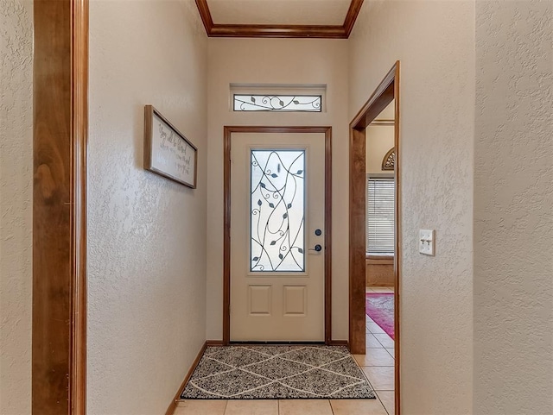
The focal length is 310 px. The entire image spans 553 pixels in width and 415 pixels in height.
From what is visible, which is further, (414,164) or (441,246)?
(414,164)

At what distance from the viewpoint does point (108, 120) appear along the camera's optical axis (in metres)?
1.25

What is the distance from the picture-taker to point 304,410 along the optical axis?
2047 millimetres

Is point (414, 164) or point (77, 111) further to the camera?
point (414, 164)

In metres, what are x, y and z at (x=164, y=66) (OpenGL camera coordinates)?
(-0.68, 0.86, -1.92)

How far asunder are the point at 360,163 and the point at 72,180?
8.11 feet

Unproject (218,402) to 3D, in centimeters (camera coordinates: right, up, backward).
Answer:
(-39, -132, -213)

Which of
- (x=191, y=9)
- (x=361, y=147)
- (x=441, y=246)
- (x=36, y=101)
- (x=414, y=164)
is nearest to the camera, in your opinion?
(x=36, y=101)

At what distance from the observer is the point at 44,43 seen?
100 centimetres

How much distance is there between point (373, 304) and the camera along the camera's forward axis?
14.8ft

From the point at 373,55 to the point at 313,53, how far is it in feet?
3.16

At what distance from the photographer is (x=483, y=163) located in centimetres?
107

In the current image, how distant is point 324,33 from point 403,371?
293 centimetres

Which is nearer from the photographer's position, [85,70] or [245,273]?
[85,70]

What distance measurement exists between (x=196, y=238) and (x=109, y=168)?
1517 millimetres

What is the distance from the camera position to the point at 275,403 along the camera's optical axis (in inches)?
83.3

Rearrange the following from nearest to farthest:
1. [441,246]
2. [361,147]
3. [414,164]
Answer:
1. [441,246]
2. [414,164]
3. [361,147]

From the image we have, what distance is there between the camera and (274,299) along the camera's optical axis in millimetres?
3121

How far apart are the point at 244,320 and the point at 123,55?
8.23ft

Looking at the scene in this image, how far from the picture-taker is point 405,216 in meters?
1.75

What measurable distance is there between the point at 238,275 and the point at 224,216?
60 cm

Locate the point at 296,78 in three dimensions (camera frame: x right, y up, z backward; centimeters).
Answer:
(20, 128, -313)

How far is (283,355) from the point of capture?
282cm
